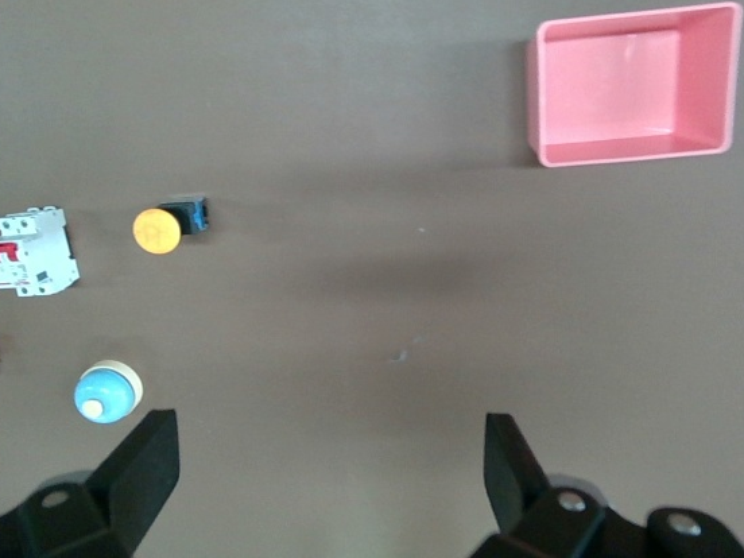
Q: Suppose the gripper grabbed at its current spot and missed the white breaker; from the camera's view, was the white breaker to the left or right of the miss?
Options: right | left
A: left
Q: If the arm must stay on the far side of the yellow button at (x=157, y=231) from the white breaker, which side of the yellow button at (x=157, y=231) should it be on, left or right?
Options: left | right
A: right
